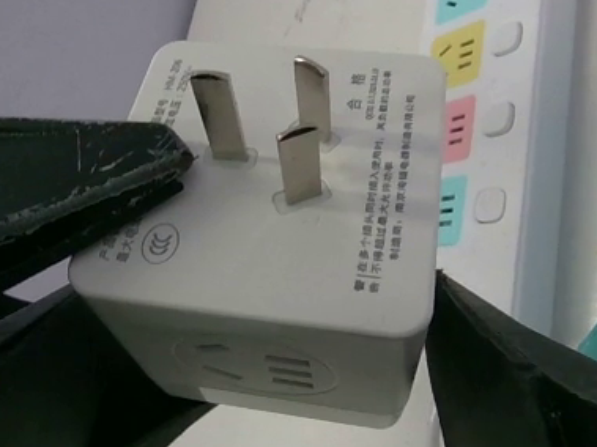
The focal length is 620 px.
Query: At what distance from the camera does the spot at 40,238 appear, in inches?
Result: It's roughly 3.8 in from the lens.
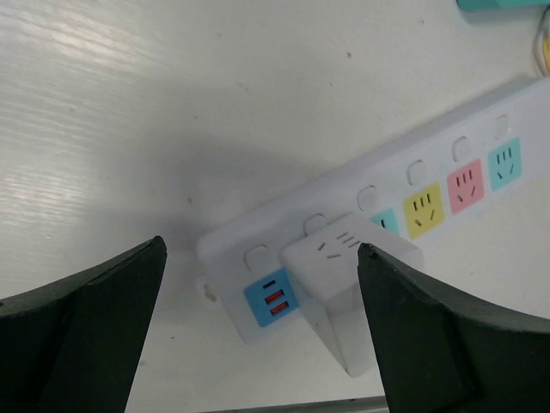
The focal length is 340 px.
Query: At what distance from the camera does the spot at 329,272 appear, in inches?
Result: It's roughly 6.9 in from the lens.
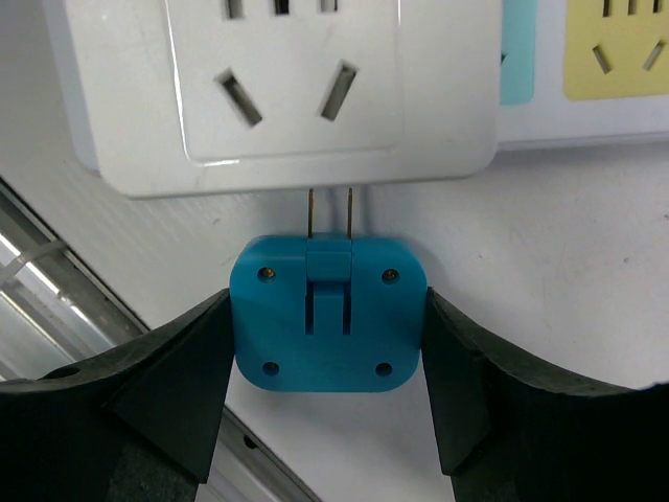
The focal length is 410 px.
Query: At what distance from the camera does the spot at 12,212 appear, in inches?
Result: It's roughly 6.0 in from the lens.
